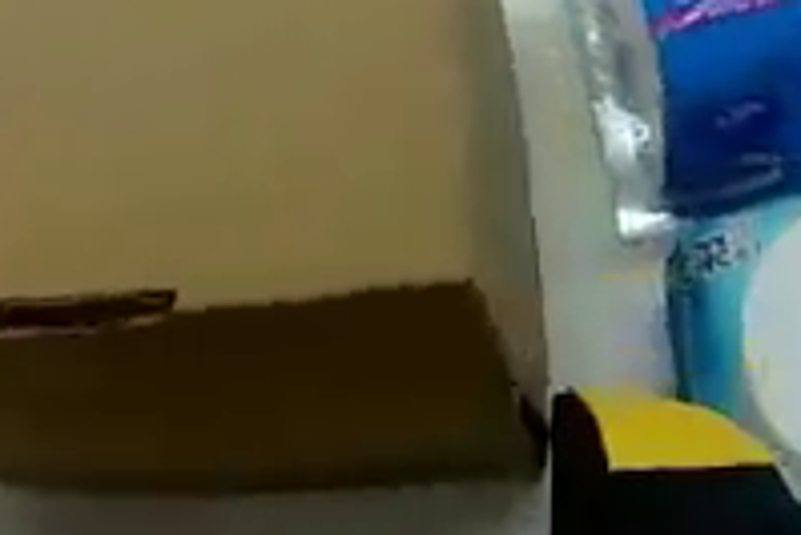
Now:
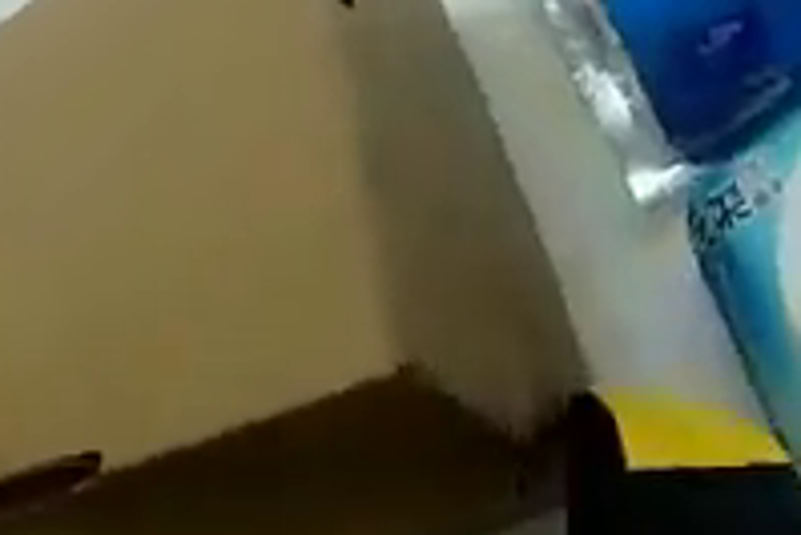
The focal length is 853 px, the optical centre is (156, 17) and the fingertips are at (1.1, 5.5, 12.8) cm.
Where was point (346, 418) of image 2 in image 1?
[407, 317]
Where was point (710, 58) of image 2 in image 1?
[723, 129]
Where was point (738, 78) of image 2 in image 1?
[740, 154]
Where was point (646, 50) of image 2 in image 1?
[678, 101]
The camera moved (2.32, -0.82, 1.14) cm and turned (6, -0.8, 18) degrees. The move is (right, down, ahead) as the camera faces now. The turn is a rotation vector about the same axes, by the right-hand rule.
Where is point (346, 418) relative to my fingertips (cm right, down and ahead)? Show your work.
Same point in image 1: (407, 317)
Lens distortion: large, but it mostly cancels out here
With the camera's turn undone = (407, 317) rotated by (-6, 0.8, -18) degrees = (528, 322)
Parallax in x = 528 - 346 = 182 px
Pixels from centre = 528 - 156 = 372 px
Depth = (focal length · move right - pixels from centre · move ahead) / parallax = (853 · 2.32 - 372 · 1.14) / 182 = (1978.96 - 424.08) / 182 = 1554.88 / 182 = 8.5 cm
Right of the camera ≈ 2.1 cm
Down from the camera ≈ 4.5 cm
From the fingertips = (right, down, depth) - fingertips = (2.1, 4.5, 8.5) - (1.1, 5.5, 12.8) = (1.0, -1.0, -4.3) cm
If I closed now, would that point be between the fingertips? maybe
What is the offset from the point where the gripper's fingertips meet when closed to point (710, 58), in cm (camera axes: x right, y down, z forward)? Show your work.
Same point in image 1: (723, 129)
Lens distortion: too large to triangulate
Depth ≈ 14.3 cm
Right of the camera ≈ 11.0 cm
Down from the camera ≈ 0.8 cm
From the fingertips = (right, down, depth) - fingertips = (11.0, 0.8, 14.3) - (1.1, 5.5, 12.8) = (9.9, -4.7, 1.5) cm
If I closed now, would that point be between the fingertips? no
